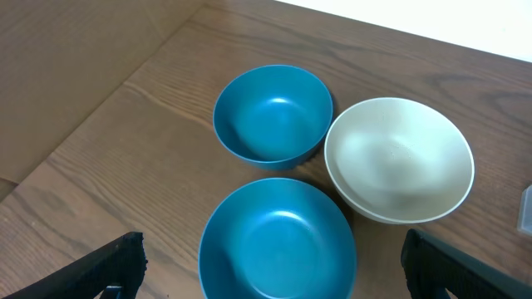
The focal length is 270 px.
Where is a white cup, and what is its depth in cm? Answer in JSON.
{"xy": [400, 162], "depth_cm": 38.3}
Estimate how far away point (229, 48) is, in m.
0.548
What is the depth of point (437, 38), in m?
0.489
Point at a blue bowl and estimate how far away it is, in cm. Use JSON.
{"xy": [278, 253], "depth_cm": 33.9}
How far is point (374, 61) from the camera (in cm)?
48.3
